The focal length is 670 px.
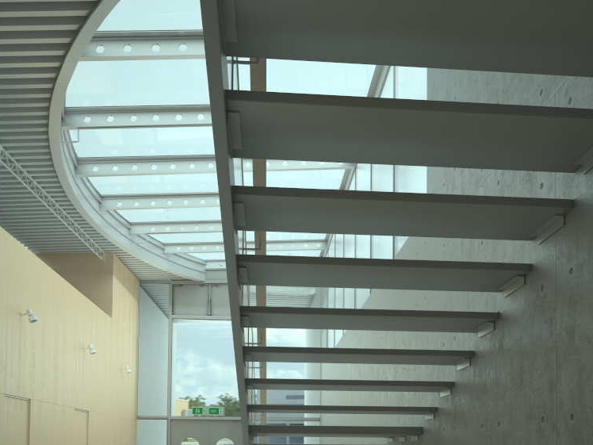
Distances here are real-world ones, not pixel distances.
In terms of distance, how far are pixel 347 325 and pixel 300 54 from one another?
1.97m

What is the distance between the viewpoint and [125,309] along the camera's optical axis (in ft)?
52.5

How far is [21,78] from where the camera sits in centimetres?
819

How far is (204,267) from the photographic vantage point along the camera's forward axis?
18053mm

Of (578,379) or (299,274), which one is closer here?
(578,379)

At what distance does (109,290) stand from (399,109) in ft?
42.8

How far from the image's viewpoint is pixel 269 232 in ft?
52.2

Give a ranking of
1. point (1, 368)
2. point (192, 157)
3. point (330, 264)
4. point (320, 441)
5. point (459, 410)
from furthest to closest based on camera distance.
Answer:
point (320, 441)
point (192, 157)
point (1, 368)
point (459, 410)
point (330, 264)

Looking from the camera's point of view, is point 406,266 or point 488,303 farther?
point 488,303

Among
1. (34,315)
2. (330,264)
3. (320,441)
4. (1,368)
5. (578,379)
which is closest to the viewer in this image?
(578,379)

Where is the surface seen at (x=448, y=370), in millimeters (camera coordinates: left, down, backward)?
(-1138, 1068, -4935)

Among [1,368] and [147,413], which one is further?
[147,413]

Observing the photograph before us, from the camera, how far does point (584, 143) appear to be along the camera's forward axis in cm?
288

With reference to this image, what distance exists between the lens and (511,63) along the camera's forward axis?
2.67 meters

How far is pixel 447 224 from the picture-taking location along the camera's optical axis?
3344 mm

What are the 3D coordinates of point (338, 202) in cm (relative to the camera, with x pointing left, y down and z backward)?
(-18, -8, -311)

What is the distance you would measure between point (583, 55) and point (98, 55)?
6.61 m

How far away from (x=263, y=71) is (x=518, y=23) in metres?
1.49

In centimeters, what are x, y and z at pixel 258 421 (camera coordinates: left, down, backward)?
(103, 501, -1688)

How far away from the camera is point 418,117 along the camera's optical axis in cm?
272

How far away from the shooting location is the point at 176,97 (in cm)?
973

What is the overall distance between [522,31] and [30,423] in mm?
8843

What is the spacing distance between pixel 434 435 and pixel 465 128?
10.4 ft
